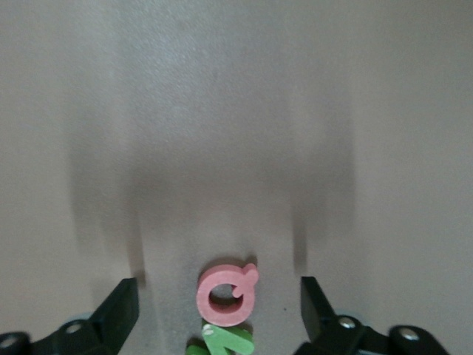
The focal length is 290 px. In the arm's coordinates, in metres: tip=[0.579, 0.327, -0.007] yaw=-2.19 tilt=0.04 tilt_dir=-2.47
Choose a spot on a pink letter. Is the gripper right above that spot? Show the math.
Pink letter: pixel (225, 295)
Where the gripper would land: (219, 282)
Error right in the picture ≈ 0.003 m
Error up in the picture ≈ -0.006 m
Picture right, in the arm's axes = (cos(yaw), sin(yaw)) = (cos(-2.19), sin(-2.19)) = (-0.580, -0.814)
Picture up, in the arm's axes = (-sin(yaw), cos(yaw)) = (0.814, -0.580)
Move = error right × picture right + error up × picture up = 0.003 × (-0.580, -0.814) + (-0.006) × (0.814, -0.580) = (-0.007, 0.001) m
New position = tip + move = (0.579, 0.327) + (-0.007, 0.001) = (0.572, 0.328) m
Distance to move = √((-0.007)² + 0.001²) = 0.007 m
Lined up (within 0.02 m)? 0.007 < 0.02, so yes
